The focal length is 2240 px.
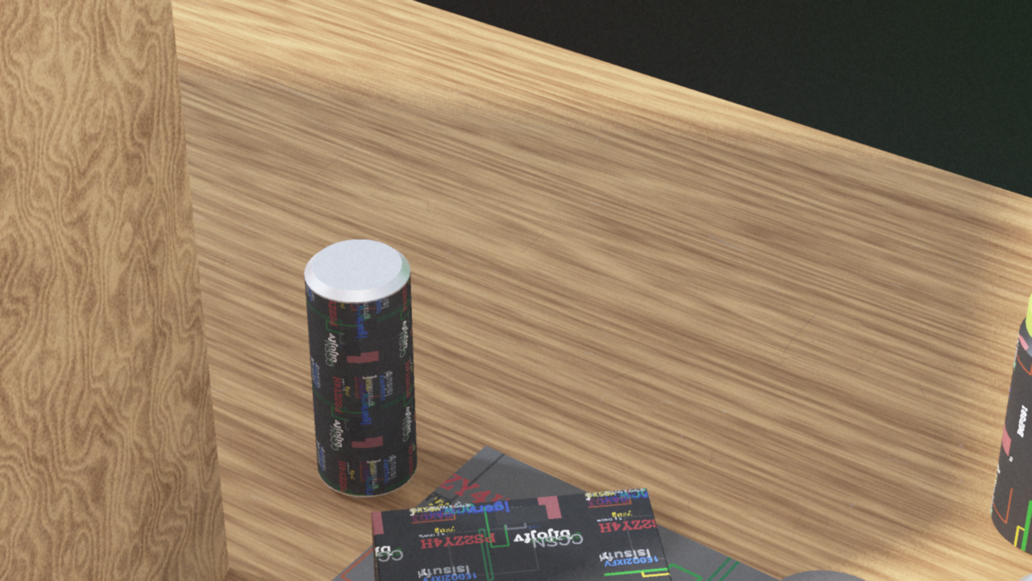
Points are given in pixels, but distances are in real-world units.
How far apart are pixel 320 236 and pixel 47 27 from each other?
22.10 inches

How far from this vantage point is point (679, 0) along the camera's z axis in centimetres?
312.4

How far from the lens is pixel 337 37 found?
1588mm

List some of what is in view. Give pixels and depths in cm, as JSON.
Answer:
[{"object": "can", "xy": [362, 367], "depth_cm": 112.6}]

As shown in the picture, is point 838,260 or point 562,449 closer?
point 562,449

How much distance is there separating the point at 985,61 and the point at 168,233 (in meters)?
2.163

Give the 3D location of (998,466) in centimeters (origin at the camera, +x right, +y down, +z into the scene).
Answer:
(24.6, 9.0, 114.2)

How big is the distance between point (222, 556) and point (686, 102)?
53.9 centimetres

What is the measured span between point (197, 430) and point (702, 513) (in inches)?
10.93

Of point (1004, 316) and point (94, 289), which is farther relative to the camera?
point (1004, 316)

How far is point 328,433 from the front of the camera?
1.160 metres

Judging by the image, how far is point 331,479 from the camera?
1.177m

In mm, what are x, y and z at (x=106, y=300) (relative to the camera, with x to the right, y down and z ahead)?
(-168, 4, 921)

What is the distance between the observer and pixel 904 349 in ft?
4.224

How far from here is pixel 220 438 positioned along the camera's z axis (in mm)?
1222

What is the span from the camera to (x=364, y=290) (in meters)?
1.104

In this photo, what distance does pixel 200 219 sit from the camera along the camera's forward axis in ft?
4.586

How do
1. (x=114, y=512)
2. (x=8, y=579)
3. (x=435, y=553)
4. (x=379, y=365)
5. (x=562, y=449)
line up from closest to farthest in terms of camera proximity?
(x=8, y=579)
(x=114, y=512)
(x=435, y=553)
(x=379, y=365)
(x=562, y=449)
